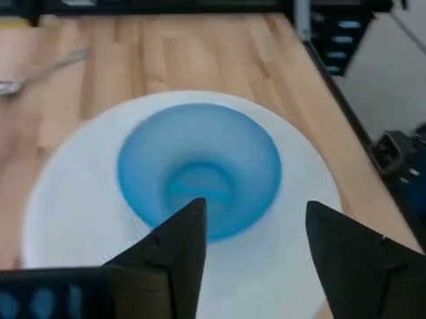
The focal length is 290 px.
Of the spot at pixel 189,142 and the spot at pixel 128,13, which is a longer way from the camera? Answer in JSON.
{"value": "spot at pixel 128,13"}

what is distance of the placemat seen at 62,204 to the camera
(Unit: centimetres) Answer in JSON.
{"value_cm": 34.5}

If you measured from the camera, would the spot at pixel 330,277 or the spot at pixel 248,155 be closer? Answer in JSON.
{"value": "spot at pixel 330,277"}

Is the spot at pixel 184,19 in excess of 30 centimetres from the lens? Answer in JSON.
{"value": true}

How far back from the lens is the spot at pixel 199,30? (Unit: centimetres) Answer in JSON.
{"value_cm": 58.2}

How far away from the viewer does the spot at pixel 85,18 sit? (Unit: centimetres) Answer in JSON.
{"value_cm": 58.3}

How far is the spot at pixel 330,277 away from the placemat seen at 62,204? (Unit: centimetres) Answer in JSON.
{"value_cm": 33.5}

